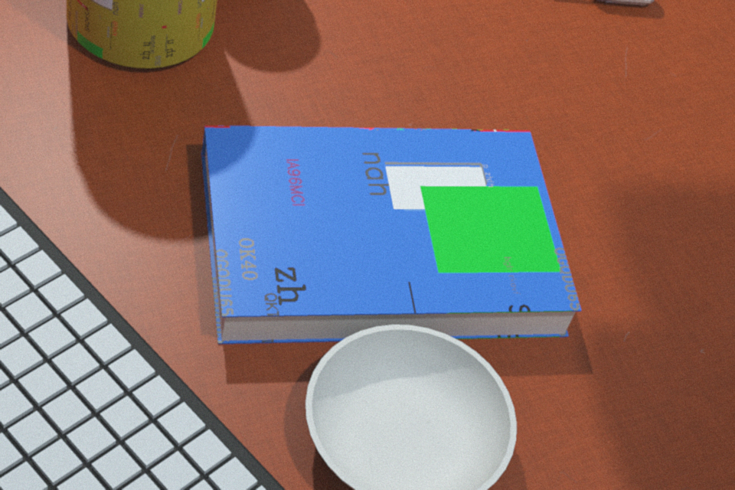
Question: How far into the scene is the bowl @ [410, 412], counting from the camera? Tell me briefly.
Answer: About 26.8 inches from the camera.

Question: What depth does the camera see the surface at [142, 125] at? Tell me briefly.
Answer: It's 30.5 inches away.

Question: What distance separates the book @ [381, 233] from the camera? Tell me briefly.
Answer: Its depth is about 28.5 inches.

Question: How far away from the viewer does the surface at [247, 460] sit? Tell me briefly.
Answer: Looks like 25.1 inches.

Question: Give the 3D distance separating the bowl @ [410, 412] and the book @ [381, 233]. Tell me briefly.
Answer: About 4.0 inches, straight-line.

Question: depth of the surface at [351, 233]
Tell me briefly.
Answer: About 28.3 inches.

